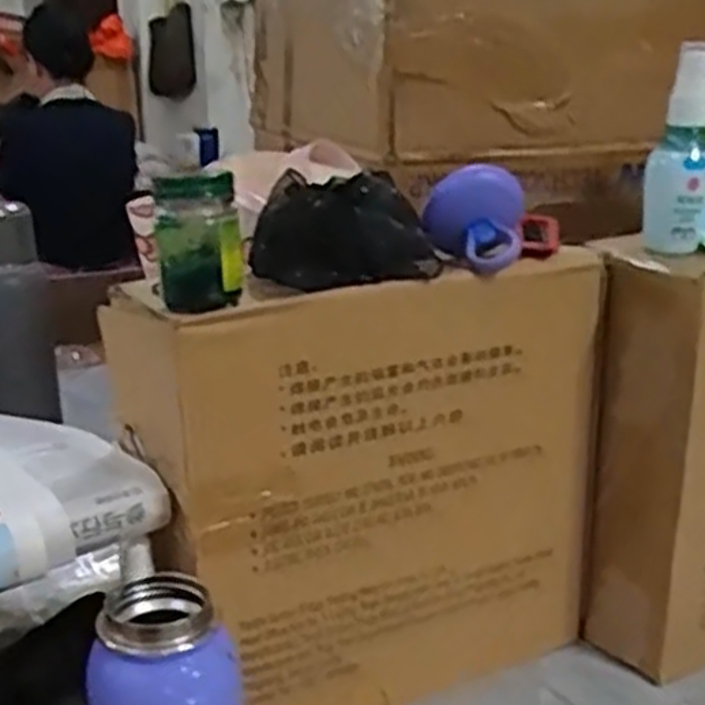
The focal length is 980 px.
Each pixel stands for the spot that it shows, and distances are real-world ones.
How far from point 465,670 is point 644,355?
235 millimetres

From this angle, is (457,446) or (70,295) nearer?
(457,446)

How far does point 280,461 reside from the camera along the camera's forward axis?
0.540 meters

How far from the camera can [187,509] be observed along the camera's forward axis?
0.527 m

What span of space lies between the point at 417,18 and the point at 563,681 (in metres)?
0.502

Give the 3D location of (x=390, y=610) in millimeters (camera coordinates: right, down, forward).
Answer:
(24, 160, 603)

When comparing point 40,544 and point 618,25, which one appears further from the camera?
point 618,25

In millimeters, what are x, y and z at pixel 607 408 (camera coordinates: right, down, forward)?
(167, 37, 651)

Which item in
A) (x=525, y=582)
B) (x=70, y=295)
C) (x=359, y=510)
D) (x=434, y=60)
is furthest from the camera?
(x=70, y=295)

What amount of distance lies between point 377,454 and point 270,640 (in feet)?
0.413

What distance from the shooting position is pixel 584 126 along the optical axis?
833 millimetres

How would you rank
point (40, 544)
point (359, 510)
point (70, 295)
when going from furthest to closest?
point (70, 295) → point (359, 510) → point (40, 544)

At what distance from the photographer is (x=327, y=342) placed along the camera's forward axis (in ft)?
1.755

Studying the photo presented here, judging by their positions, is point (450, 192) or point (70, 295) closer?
point (450, 192)

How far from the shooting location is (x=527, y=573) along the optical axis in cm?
65.2

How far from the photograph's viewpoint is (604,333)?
25.09 inches

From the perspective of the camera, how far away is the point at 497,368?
59.8cm

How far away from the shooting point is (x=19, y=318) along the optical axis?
3.222ft

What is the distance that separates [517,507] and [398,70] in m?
0.366

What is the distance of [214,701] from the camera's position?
18.67 inches

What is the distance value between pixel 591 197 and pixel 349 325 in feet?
1.298

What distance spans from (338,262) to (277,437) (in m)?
0.102

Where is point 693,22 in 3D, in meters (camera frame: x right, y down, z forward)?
(0.275, -0.265, 0.829)
